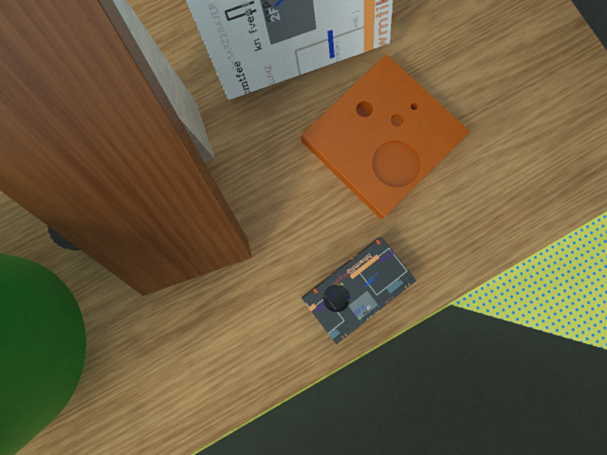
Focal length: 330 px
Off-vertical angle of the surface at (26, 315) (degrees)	7
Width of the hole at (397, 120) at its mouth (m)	0.012
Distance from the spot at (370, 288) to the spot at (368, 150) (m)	0.123
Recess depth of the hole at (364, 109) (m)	0.010
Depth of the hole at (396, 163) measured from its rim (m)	0.004
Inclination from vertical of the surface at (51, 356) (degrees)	8
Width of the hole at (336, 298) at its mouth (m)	0.024
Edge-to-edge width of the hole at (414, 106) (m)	0.007
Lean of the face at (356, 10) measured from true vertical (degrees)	26
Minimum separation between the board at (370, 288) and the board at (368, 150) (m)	0.018
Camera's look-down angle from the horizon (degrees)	84
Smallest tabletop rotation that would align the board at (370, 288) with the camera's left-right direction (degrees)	37
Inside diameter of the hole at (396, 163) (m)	0.043
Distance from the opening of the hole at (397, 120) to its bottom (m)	0.005
